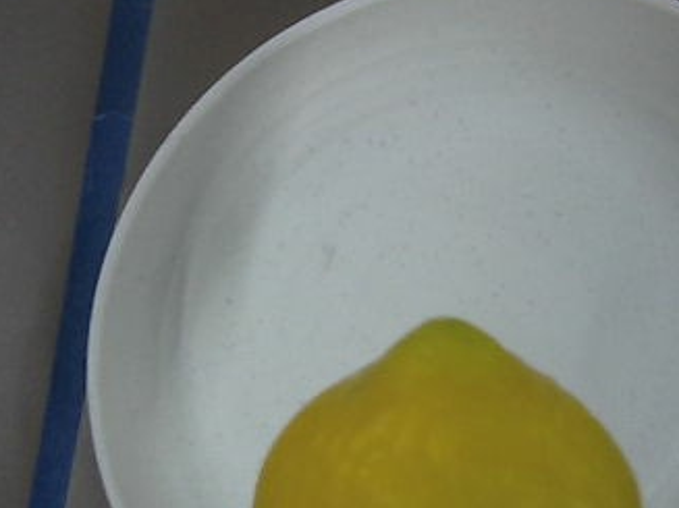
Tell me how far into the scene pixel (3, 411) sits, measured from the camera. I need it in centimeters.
26.2
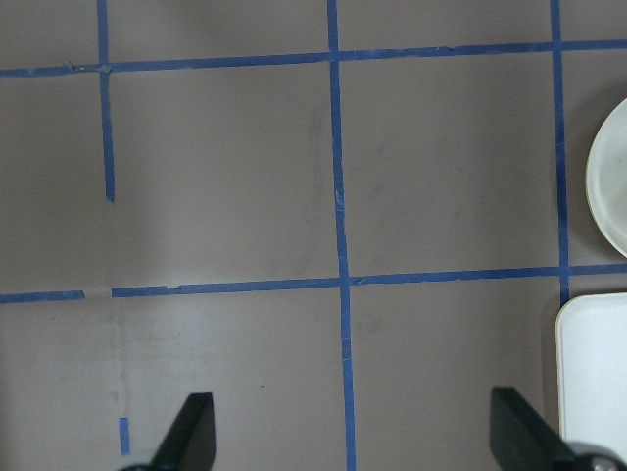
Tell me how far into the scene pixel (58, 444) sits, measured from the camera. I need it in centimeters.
50.0
